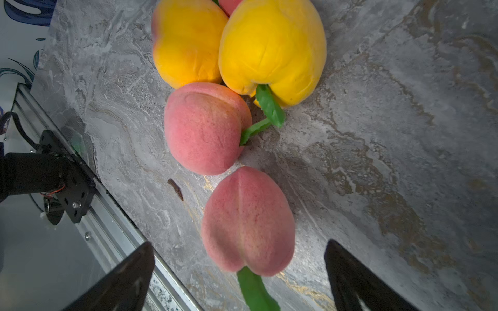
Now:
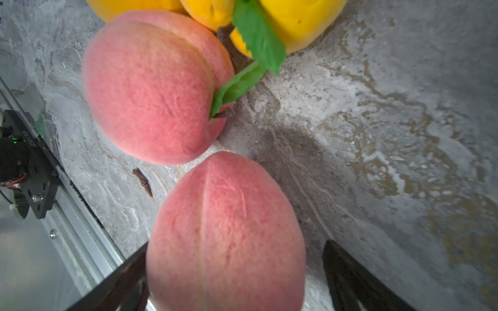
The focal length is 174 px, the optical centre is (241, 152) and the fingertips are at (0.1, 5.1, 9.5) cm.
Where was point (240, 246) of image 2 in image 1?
[262, 215]
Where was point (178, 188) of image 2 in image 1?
[223, 187]
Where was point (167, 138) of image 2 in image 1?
[217, 159]
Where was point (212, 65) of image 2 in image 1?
[241, 116]
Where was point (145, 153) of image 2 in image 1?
[201, 168]
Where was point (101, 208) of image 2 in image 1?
[136, 212]
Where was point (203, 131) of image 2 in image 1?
[235, 154]
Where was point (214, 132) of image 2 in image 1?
[237, 153]
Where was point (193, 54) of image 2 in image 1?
[232, 112]
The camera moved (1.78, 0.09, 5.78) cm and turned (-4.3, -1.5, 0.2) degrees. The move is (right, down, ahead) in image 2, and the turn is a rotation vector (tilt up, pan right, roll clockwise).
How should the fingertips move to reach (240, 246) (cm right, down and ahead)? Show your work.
Same point in image 1: (262, 215)
Lens distortion: small
Without the rotation = (262, 215) rotated by (4.3, 1.5, -0.2) degrees = (266, 201)
Disparity in y = 201 - 246 = -45 px
Pixels from centre = 201 - 152 = 49 px
Depth = (focal length * move down - pixels from centre * move ahead) / disparity = (174 * 0.09 - 49 * 5.78) / (-45) = (15.66 - 283.22) / (-45) = -267.56 / (-45) = 5.9 cm
Right of the camera: about 0.0 cm
Down from the camera: about 3.0 cm
From the fingertips = (right, down, depth) - fingertips = (0.0, 3.0, 5.9) - (0.1, 5.1, 9.5) = (-0.1, -2.1, -3.6) cm
Would the fingertips close on that exact spot? no
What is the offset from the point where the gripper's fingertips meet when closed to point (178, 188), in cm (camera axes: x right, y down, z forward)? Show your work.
Same point in image 1: (223, 187)
Lens distortion: small
Without the rotation = (223, 187) rotated by (4.3, 1.5, -0.2) degrees = (228, 174)
Disparity in x = 228 - 178 = 50 px
Pixels from centre = 228 - 241 = -13 px
Depth = (focal length * move right - pixels from centre * move ahead) / disparity = (174 * 1.78 - (-13) * 5.78) / 50 = (309.72 - (-75.14)) / 50 = 384.86 / 50 = 7.7 cm
Right of the camera = (x - centre x) * depth / focal length = (178 - 241) * 7.7 / 174 = -2.8 cm
Down from the camera = (y - centre y) * depth / focal length = (188 - 152) * 7.7 / 174 = 1.6 cm
From the fingertips = (right, down, depth) - fingertips = (-2.8, 1.6, 7.7) - (0.1, 5.1, 9.5) = (-2.9, -3.5, -1.8) cm
Would the fingertips close on that exact spot? no
